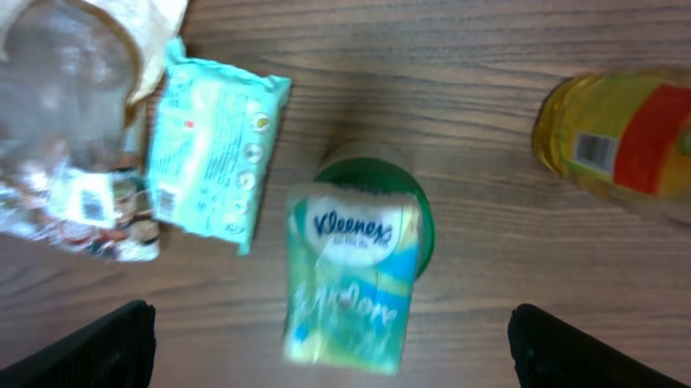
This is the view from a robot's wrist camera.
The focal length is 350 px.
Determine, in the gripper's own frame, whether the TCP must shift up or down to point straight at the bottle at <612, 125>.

up

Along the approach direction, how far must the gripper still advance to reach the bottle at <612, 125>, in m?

0.087 metres

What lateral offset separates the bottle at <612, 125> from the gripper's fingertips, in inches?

4.9 inches to the right

